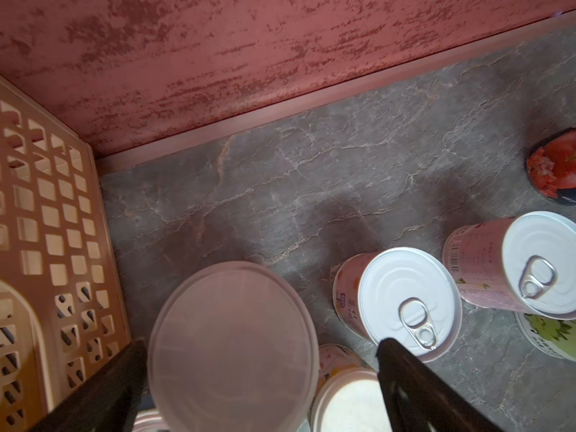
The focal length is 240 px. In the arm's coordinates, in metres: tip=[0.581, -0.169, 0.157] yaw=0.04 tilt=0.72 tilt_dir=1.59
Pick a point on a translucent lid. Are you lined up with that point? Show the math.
Translucent lid: at (233, 347)
Where the gripper would land if it went straight down: (262, 351)
Gap right in the image ≈ -0.011 m
Gap up in the image ≈ 0.001 m
Image right, in the arm's axes = (cos(yaw), sin(yaw)) = (cos(0.04), sin(0.04)) = (0.999, 0.040)
Image up, in the arm's axes = (-sin(yaw), cos(yaw)) = (-0.040, 0.999)
Move = gap right * image right + gap up * image up = -0.011 * (0.999, 0.040) + 0.001 * (-0.040, 0.999) = (-0.011, 0.001) m
Goal = tip + move = (0.581, -0.169) + (-0.011, 0.001) = (0.570, -0.168) m
Distance to move = sqrt((-0.011)^2 + 0.001^2) = 0.011 m
Lined up (within 0.02 m)? 0.011 < 0.02, so yes
